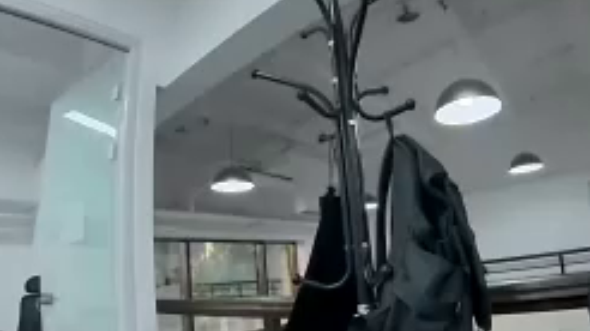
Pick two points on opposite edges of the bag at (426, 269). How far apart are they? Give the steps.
Actual span ≈ 14.4 cm
Edges: (384, 266), (482, 275)
Span in the image = √((482 − 384)² + (275 − 266)²) = 98 px
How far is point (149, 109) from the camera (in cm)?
173.3
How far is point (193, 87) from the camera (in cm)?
182.9
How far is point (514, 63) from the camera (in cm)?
393.3
